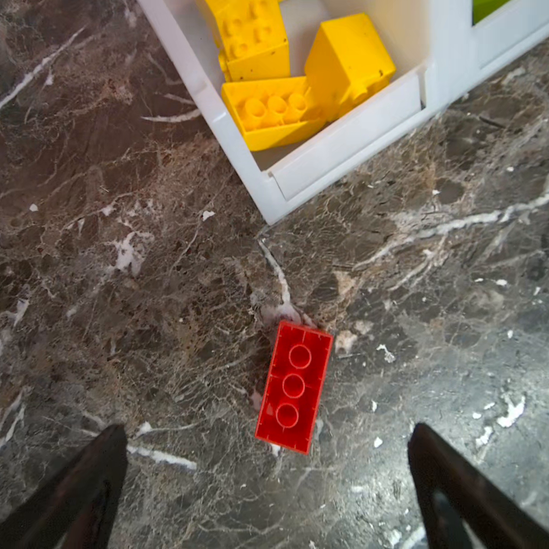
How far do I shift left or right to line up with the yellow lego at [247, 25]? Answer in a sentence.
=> In the left-right direction, the yellow lego at [247, 25] is displaced from the claw by 0.4 inches left.
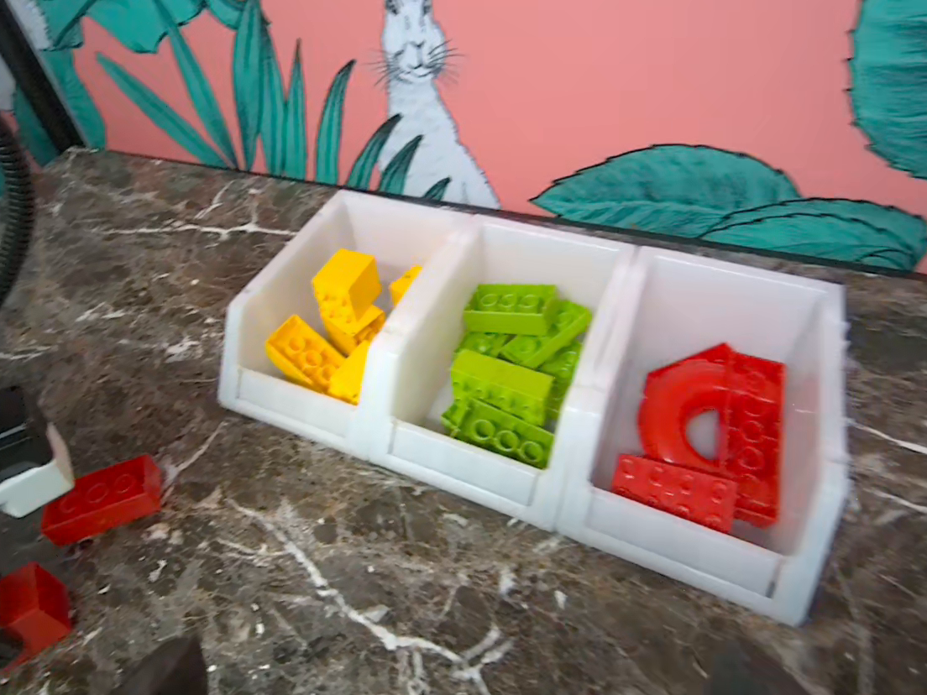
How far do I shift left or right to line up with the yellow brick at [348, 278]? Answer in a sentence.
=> In the left-right direction, the yellow brick at [348, 278] is displaced from the claw by 3.0 inches left.
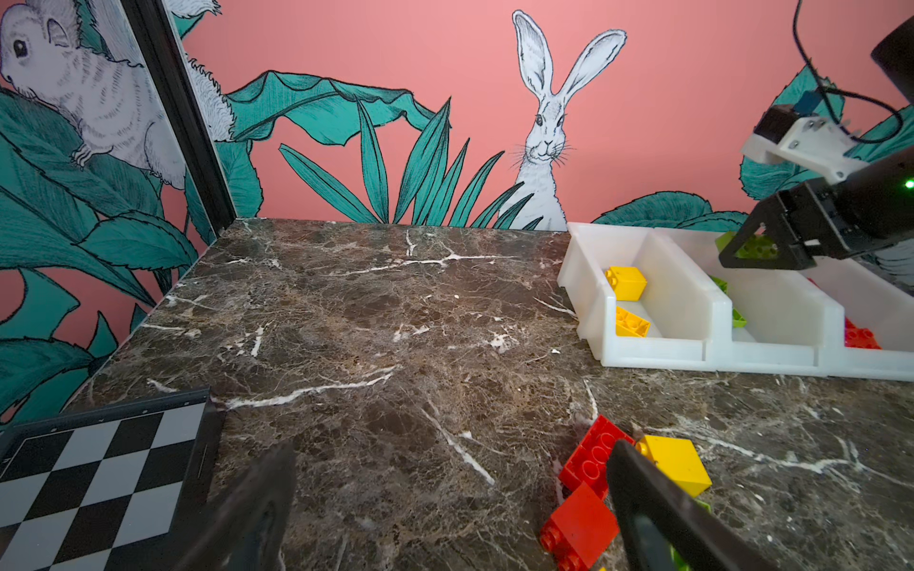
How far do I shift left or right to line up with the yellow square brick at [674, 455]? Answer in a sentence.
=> In the left-right direction, the yellow square brick at [674, 455] is displaced from the claw by 7.0 inches right.
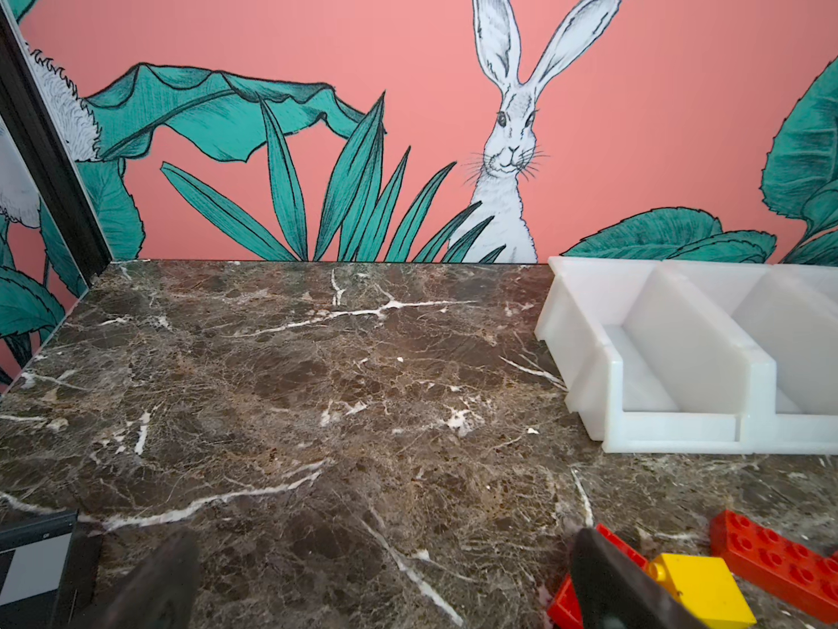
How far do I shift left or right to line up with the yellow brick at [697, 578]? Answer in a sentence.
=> In the left-right direction, the yellow brick at [697, 578] is displaced from the claw by 7.5 inches right.
